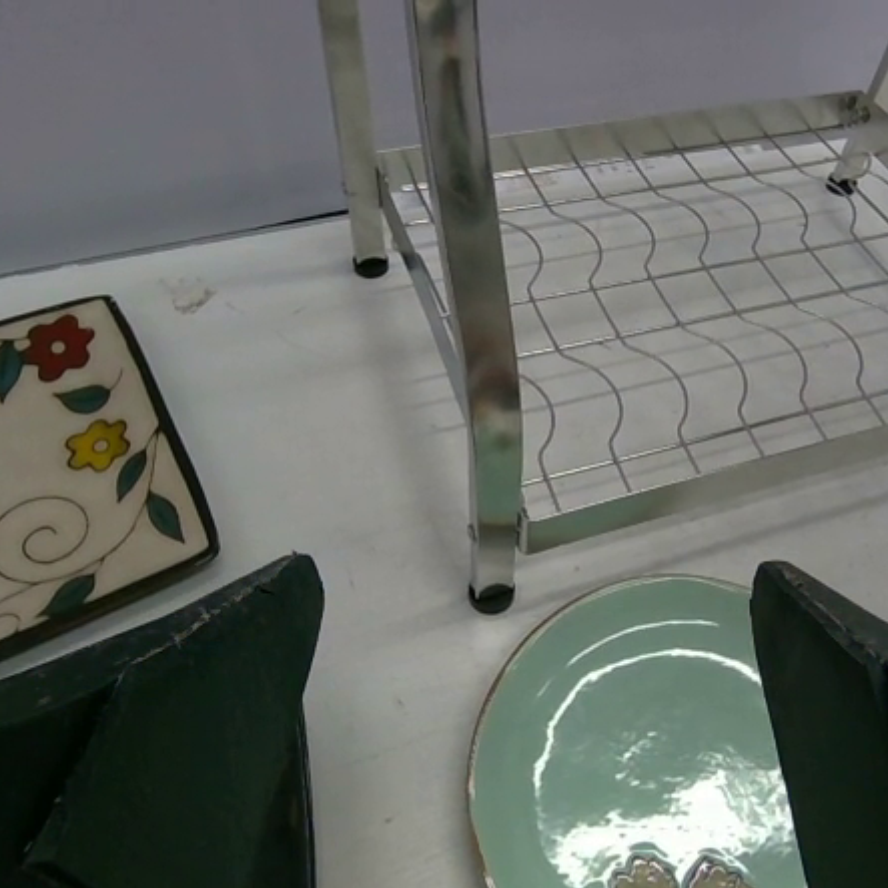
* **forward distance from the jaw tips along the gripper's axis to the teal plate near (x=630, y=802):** 3.1 centimetres
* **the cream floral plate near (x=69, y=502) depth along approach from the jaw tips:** 16.6 centimetres
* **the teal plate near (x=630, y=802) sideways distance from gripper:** 3.6 centimetres to the right
